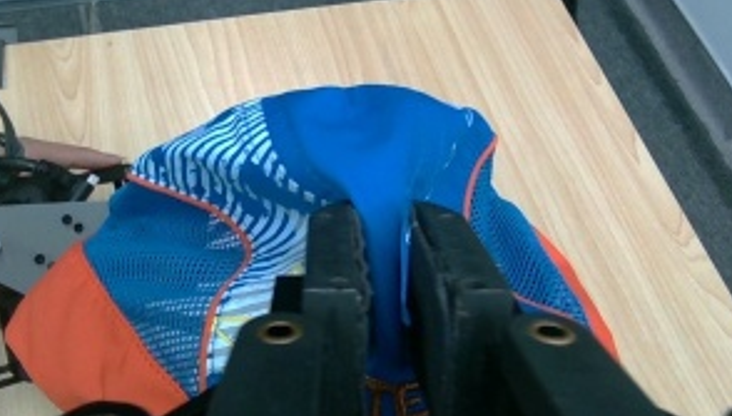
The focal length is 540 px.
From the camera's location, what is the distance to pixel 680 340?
43.4cm

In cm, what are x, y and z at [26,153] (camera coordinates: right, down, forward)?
(-18.6, -3.0, 28.3)

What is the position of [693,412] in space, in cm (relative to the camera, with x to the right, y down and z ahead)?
(24.2, 15.2, 41.1)

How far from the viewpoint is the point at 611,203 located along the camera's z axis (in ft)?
1.553

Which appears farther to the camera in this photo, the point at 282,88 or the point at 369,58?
the point at 369,58

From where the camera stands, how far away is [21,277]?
0.228 metres

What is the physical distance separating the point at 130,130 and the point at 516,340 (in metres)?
0.391

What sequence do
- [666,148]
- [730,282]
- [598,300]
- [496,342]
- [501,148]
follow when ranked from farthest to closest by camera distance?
[666,148] → [730,282] → [501,148] → [598,300] → [496,342]

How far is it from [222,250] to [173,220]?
0.026 m

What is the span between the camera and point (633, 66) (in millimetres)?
1458

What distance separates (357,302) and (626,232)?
444 millimetres

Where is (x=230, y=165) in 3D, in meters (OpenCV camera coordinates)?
(-0.037, -0.011, 0.144)

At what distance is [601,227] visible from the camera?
46.0cm

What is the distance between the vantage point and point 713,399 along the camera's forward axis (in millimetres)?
419

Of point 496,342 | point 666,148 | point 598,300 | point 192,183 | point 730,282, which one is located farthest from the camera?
point 666,148

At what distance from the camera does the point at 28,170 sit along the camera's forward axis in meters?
0.248

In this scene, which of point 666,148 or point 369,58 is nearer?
point 369,58

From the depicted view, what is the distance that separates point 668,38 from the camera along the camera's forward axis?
4.843ft

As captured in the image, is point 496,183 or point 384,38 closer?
point 496,183

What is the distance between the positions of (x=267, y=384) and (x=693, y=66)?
1661 mm

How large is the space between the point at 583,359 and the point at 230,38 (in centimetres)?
44.2

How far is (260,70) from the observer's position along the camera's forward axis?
17.58 inches

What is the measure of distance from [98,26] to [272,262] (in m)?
1.268
